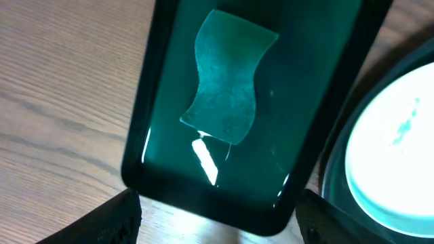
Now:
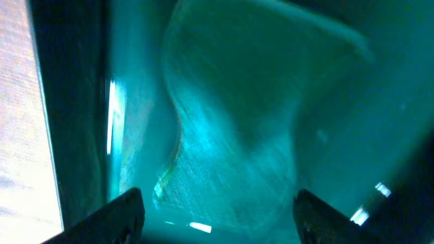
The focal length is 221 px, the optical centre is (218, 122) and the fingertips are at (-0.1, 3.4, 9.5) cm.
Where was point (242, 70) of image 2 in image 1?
[228, 46]
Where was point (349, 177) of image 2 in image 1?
[289, 120]
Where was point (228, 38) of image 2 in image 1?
[222, 32]
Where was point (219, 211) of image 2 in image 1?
[215, 125]
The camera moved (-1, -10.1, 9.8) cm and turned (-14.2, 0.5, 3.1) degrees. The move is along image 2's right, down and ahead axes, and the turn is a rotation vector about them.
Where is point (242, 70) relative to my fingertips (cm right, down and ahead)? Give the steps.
In image 1: (228, 46)
Lens distortion: small
Without the rotation = (228, 46) rotated by (14.2, -0.5, -3.1) degrees = (221, -23)
Disparity in y = -23 - 70 = -93 px
Pixels from centre = -23 - 122 = -145 px
Depth = (focal length * move down - pixels from centre * move ahead) / disparity = (221 * (-10.1) - (-145) * 9.8) / (-93) = (-2232.1 - (-1421)) / (-93) = -811.1 / (-93) = 8.7 cm
Right of the camera = (x - centre x) * depth / focal length = (242 - 218) * 8.7 / 221 = 0.9 cm
Down from the camera = (y - centre y) * depth / focal length = (70 - 122) * 8.7 / 221 = -2.0 cm
From the fingertips = (right, down, depth) - fingertips = (0.9, -2.0, 8.7) - (-0.1, 3.4, 9.5) = (1.0, -5.4, -0.8) cm
Is that point where the fingertips would close? no
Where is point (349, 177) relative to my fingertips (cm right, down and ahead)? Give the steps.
In image 1: (289, 120)
Lens distortion: small
Without the rotation = (289, 120) rotated by (14.2, -0.5, -3.1) degrees = (288, 60)
Disparity in y = 60 - 177 = -117 px
Pixels from centre = 60 - 122 = -62 px
Depth = (focal length * move down - pixels from centre * move ahead) / disparity = (221 * (-10.1) - (-62) * 9.8) / (-117) = (-2232.1 - (-607.6)) / (-117) = -1624.5 / (-117) = 13.9 cm
Right of the camera = (x - centre x) * depth / focal length = (349 - 218) * 13.9 / 221 = 8.2 cm
Down from the camera = (y - centre y) * depth / focal length = (177 - 122) * 13.9 / 221 = 3.5 cm
From the fingertips = (right, down, depth) - fingertips = (8.2, 3.5, 13.9) - (-0.1, 3.4, 9.5) = (8.3, 0.1, 4.4) cm
Is that point where the fingertips would close? no
